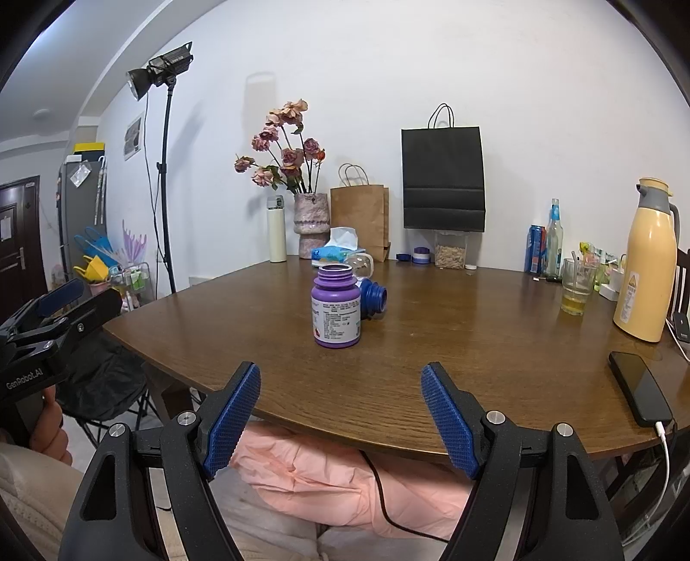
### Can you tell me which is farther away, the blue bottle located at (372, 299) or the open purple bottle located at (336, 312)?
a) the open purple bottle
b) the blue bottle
b) the blue bottle

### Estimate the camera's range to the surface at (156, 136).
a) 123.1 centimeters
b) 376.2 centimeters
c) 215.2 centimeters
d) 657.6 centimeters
a) 123.1 centimeters

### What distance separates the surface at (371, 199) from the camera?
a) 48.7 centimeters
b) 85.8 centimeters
b) 85.8 centimeters

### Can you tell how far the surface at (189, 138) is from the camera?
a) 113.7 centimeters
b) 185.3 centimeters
a) 113.7 centimeters

